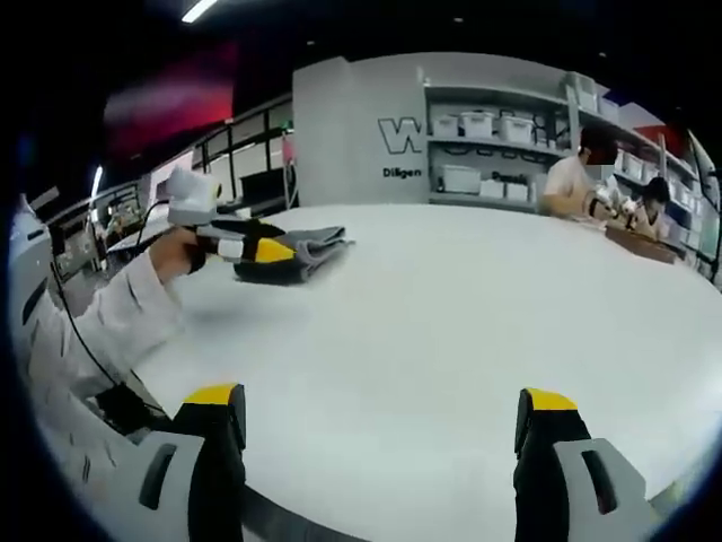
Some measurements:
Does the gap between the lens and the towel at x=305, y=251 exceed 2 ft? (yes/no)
No.

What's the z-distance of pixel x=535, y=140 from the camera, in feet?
6.4 ft.

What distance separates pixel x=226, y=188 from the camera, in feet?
13.0 ft.

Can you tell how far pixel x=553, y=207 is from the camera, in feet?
3.2 ft.

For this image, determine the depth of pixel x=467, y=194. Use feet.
6.9 ft.

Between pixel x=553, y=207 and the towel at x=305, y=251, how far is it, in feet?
4.2 ft.

